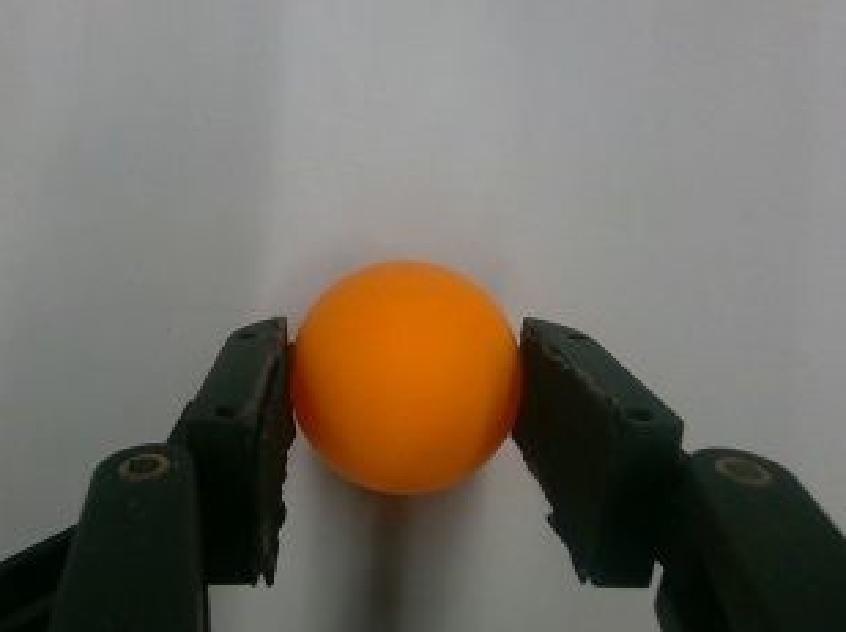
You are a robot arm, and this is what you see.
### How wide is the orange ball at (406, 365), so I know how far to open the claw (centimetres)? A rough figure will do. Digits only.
3

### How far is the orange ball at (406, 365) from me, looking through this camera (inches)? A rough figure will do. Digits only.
3

